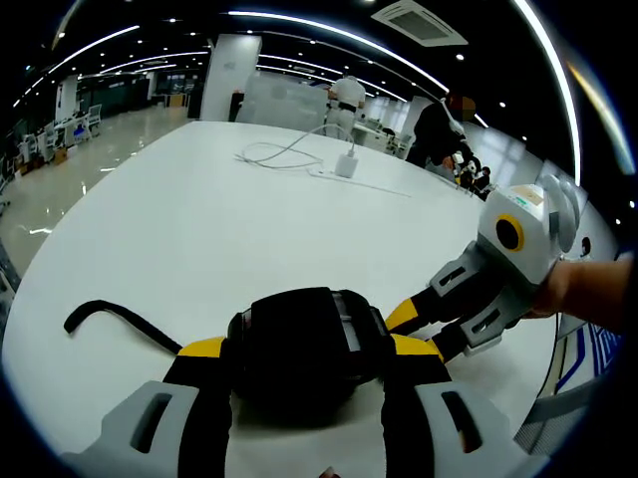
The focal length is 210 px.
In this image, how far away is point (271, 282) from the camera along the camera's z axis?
0.651 feet

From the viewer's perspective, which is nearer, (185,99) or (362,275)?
(362,275)

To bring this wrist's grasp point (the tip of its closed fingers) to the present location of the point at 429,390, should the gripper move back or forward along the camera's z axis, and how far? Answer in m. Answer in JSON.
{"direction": "back", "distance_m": 0.062}

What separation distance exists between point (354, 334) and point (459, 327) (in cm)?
10.3

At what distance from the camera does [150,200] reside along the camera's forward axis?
24.2cm

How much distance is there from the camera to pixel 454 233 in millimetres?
447

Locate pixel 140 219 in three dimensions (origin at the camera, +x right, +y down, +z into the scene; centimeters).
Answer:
(-22.8, -2.9, 20.6)

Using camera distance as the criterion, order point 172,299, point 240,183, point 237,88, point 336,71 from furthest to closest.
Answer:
point 336,71
point 237,88
point 240,183
point 172,299

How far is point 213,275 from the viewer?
18.4 centimetres

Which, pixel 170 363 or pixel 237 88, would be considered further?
pixel 237 88

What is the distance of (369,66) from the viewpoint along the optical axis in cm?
414.2

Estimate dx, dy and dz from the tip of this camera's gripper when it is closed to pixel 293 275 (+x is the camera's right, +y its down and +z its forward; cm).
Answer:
(-2.4, -2.4, 9.8)

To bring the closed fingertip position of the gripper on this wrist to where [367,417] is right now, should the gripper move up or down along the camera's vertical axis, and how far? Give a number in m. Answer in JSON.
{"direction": "down", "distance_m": 0.073}

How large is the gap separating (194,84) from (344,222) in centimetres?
532.9

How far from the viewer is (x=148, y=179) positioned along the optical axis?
0.28m

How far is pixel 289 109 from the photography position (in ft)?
3.15

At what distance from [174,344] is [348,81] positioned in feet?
8.43

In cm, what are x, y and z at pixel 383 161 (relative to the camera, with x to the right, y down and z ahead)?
(31.6, -36.3, 87.7)

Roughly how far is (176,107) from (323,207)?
559.0 cm

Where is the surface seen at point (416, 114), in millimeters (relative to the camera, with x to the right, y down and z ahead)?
(2998, -3741, 4826)

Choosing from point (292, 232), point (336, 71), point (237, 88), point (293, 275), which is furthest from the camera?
point (336, 71)

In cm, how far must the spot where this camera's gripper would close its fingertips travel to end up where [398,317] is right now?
8.1

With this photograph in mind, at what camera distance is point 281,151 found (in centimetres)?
52.7

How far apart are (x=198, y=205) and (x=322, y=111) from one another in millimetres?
1039

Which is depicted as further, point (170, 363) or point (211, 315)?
point (211, 315)

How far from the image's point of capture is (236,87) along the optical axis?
130.42 inches

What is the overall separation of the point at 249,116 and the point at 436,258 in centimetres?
104.1
